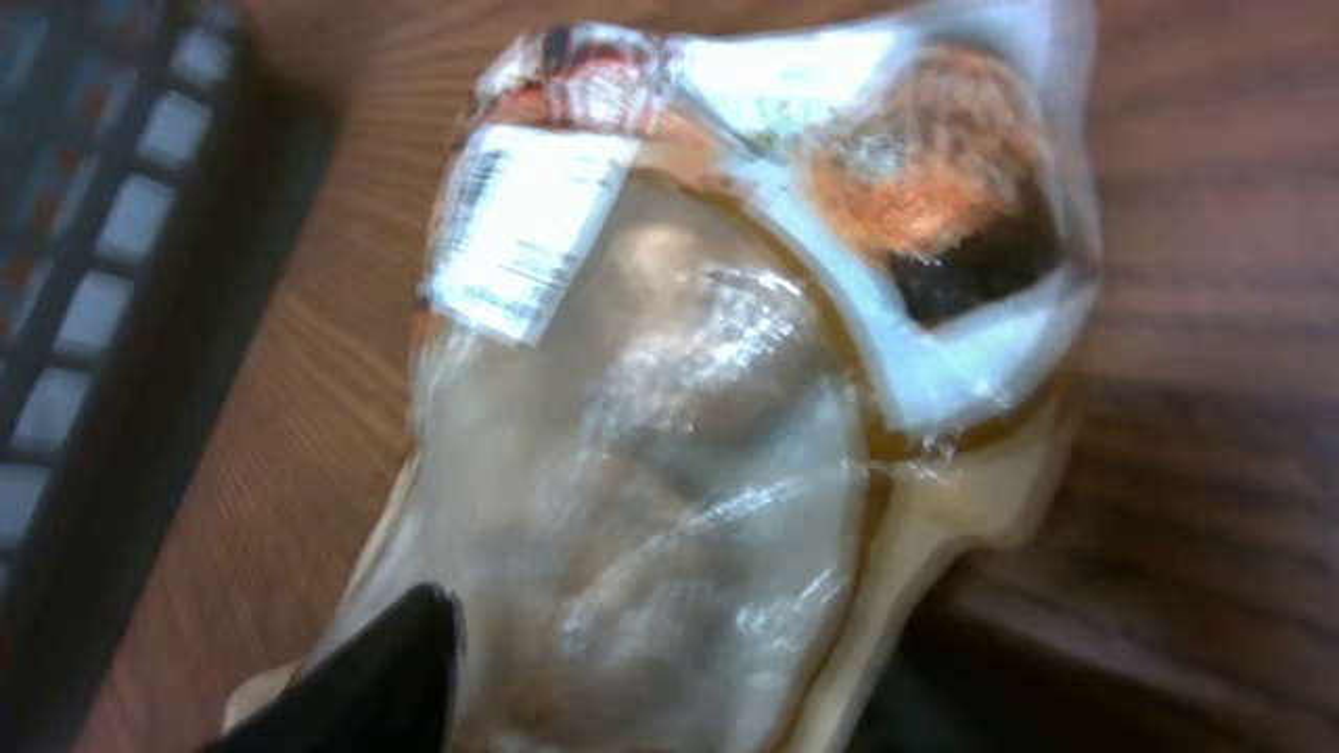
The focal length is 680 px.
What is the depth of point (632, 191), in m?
0.133
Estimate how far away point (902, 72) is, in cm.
11.2
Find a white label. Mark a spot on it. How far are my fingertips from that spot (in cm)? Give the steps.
Where the fingertips would meet: pixel (662, 622), depth ≈ 9.5 cm
White label: pixel (536, 178), depth ≈ 14.0 cm
Forward = object depth − fingertip depth = 14.0 − 9.5 = 4.5 cm
Right of the fingertips ≈ -2.6 cm
Down from the fingertips ≈ -7.5 cm
Straight-line distance = √(forward² + right² + down²) = √(4.5² + (-2.6)² + (-7.5)²) = 9.1 cm
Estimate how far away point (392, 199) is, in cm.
23.5
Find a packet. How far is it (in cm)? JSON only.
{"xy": [760, 285], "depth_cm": 12.1}
